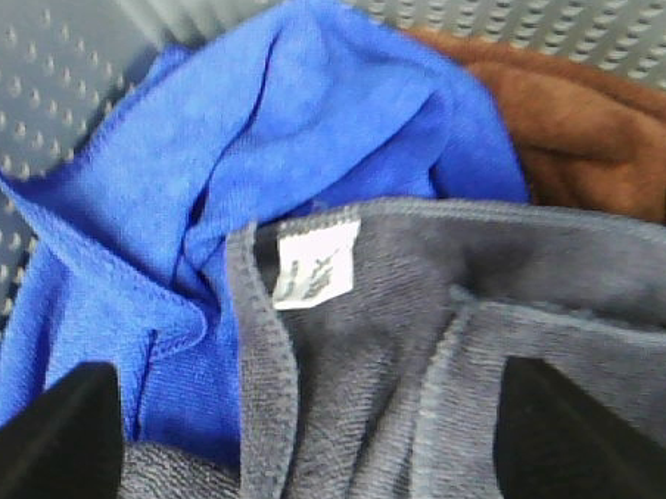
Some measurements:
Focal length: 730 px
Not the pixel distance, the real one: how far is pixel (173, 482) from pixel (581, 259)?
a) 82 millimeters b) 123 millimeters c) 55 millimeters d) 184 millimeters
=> b
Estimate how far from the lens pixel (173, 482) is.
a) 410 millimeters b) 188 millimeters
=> b
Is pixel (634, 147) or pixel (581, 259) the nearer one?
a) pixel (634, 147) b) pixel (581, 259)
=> b
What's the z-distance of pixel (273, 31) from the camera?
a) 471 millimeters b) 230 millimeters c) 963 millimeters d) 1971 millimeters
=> b
